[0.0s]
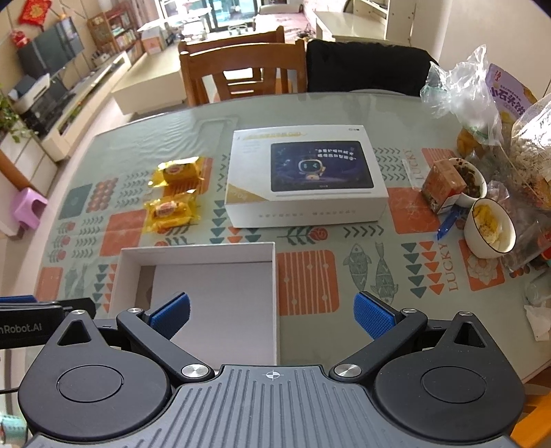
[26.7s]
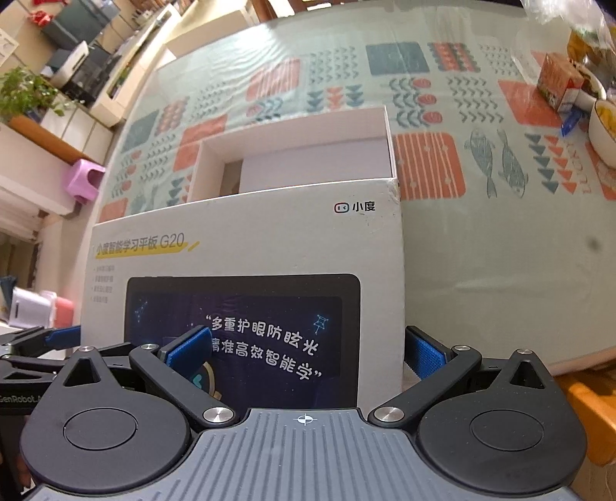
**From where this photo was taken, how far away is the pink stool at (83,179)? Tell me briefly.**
Approximately 168.6 centimetres.

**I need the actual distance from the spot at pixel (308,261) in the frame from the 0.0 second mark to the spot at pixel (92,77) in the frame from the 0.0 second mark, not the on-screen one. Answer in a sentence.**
The distance is about 340.1 centimetres.

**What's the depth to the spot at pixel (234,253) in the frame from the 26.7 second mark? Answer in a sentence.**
It's about 13.7 centimetres away.

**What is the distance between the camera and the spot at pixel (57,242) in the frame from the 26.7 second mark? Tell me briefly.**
Approximately 194.4 centimetres.

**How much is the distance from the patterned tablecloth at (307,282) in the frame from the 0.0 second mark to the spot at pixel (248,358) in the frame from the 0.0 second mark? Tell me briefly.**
14.0 centimetres or so.

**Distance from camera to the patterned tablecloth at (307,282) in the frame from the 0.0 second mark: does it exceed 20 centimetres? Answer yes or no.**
Yes

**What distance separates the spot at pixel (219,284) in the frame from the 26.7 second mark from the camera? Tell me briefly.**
13.7 centimetres, roughly.

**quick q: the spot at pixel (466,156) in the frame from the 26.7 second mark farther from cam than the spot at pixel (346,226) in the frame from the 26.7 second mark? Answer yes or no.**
Yes

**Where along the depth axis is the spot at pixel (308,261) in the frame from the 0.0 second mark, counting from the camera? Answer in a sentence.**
The depth is 39.8 centimetres.

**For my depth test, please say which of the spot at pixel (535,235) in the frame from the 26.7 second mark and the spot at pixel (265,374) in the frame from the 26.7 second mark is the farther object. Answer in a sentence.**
That would be the spot at pixel (535,235) in the frame from the 26.7 second mark.

